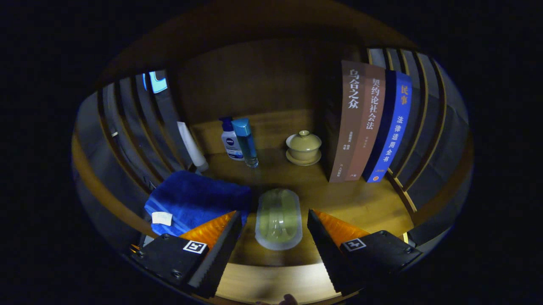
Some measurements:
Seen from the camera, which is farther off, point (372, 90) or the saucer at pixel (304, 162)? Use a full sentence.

Of point (372, 90) and the saucer at pixel (304, 162), the one with the larger depth is the saucer at pixel (304, 162).

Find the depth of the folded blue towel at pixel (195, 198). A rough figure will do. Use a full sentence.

The folded blue towel at pixel (195, 198) lies at roughly 195 mm from the camera.

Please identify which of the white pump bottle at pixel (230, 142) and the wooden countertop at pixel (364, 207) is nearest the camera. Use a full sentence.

Between the white pump bottle at pixel (230, 142) and the wooden countertop at pixel (364, 207), the lens is nearest to the wooden countertop.

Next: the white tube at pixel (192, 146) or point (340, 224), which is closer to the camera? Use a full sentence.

For the white tube at pixel (192, 146) versus point (340, 224), closer to the camera is point (340, 224).

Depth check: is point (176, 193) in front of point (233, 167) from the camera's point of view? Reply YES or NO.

YES

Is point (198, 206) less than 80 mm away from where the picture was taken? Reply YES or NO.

NO

